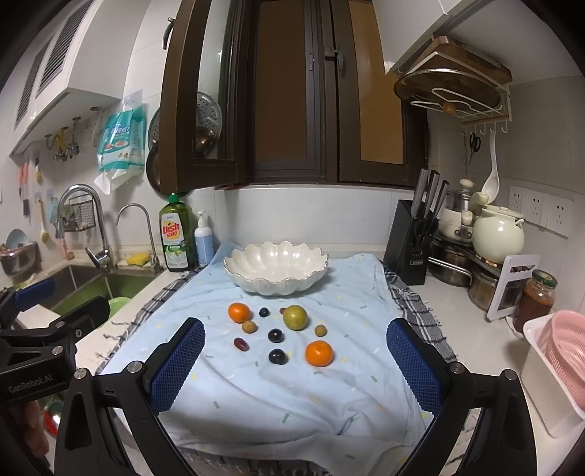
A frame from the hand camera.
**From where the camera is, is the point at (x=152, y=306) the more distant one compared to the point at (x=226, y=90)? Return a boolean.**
false

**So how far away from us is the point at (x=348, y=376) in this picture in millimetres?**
305 mm

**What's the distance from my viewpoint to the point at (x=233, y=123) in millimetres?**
600 mm

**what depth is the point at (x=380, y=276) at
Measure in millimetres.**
622 mm

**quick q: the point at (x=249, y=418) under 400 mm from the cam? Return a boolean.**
true

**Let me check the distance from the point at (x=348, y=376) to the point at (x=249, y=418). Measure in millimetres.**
162 mm

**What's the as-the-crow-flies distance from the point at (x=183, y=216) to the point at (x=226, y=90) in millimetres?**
431 mm

